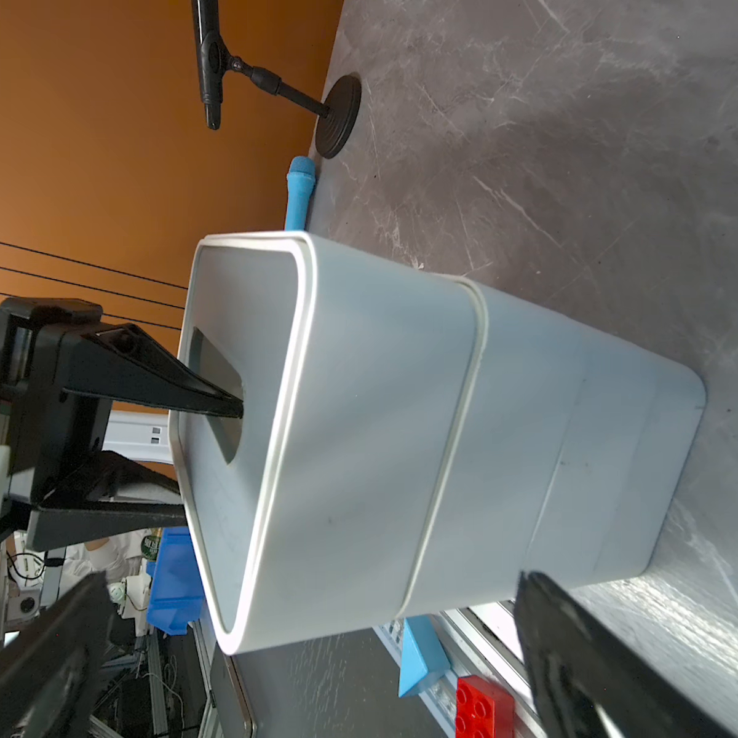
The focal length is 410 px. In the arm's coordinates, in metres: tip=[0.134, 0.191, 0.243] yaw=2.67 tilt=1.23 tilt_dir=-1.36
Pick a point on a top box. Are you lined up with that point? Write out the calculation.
Top box: pixel (376, 435)
Going straight down, the gripper lands at: (734, 561)
Offset right in the picture: about -0.005 m
Offset up in the picture: about 0.038 m
Picture right, in the arm's axes = (cos(yaw), sin(yaw)) = (cos(2.67), sin(2.67)) = (-0.891, 0.454)
Picture up, in the arm's axes = (-sin(yaw), cos(yaw)) = (-0.454, -0.891)
Move = offset right * picture right + offset up * picture up = -0.005 * (-0.891, 0.454) + 0.038 * (-0.454, -0.891) = (-0.013, -0.036) m
Target = tip + move = (0.134, 0.191) + (-0.013, -0.036) = (0.121, 0.155) m
Distance to move = sqrt((-0.013)^2 + (-0.036)^2) = 0.038 m
Lined up (within 0.02 m)? 0.038 >= 0.02, so no
